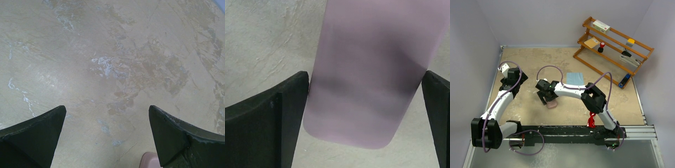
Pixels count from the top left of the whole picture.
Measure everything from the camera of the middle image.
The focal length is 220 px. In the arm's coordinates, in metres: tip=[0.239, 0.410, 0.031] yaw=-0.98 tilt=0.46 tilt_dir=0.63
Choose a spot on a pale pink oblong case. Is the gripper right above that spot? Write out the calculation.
Pale pink oblong case: at (393, 22)
Going straight down, the gripper lands at: (364, 75)
Offset right in the image ≈ 0.017 m
Offset up in the image ≈ 0.042 m
Image right, in the arm's axes = (cos(yaw), sin(yaw)) = (cos(-0.98), sin(-0.98)) = (0.557, -0.830)
Image up, in the arm's axes = (-sin(yaw), cos(yaw)) = (0.830, 0.557)
Move = offset right × image right + offset up × image up = 0.017 × (0.557, -0.830) + 0.042 × (0.830, 0.557) = (0.044, 0.009) m
Goal = tip + move = (0.239, 0.410) + (0.044, 0.009) = (0.283, 0.419) m
Distance to move = √(0.044² + 0.009²) = 0.045 m
Lined up (within 0.02 m)? 0.045 ≥ 0.02, so no
